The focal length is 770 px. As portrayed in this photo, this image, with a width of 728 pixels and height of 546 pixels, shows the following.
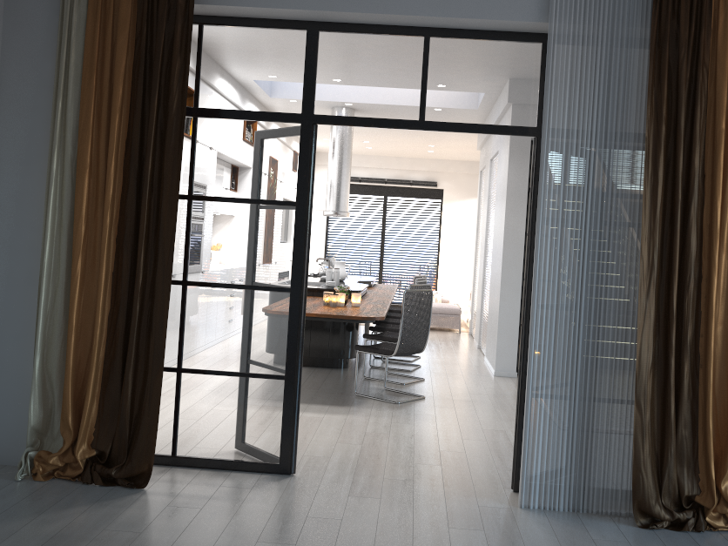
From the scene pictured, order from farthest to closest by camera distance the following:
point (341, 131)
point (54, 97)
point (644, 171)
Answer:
point (341, 131) > point (54, 97) > point (644, 171)

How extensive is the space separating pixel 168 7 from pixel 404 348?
3730mm

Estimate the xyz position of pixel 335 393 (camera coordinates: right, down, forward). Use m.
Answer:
(-0.26, 1.11, 7.20)

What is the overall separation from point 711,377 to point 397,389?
3830mm

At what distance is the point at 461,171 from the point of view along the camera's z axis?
1689 cm

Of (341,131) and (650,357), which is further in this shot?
(341,131)

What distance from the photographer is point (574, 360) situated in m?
4.25

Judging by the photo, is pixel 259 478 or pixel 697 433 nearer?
pixel 697 433

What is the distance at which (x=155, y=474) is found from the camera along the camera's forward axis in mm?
4531

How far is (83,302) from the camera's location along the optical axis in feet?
14.4

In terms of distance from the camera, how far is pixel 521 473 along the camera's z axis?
4.29 m

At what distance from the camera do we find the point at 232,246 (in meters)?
4.63

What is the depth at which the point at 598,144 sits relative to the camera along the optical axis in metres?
4.21

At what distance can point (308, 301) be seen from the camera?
7.64 meters

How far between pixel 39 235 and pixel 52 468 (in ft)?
4.30

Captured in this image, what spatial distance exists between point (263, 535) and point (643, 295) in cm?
229

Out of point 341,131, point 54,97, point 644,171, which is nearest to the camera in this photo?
point 644,171

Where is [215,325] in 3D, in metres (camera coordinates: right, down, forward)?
(-0.89, 0.31, 4.66)

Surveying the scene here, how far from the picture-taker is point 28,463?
4.32 meters

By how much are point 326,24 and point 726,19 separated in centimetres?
224

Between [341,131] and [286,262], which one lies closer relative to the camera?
[286,262]

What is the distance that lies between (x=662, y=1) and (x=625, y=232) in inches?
49.8

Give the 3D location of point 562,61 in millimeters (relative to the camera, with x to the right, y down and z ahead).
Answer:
(1101, -1176, 4223)
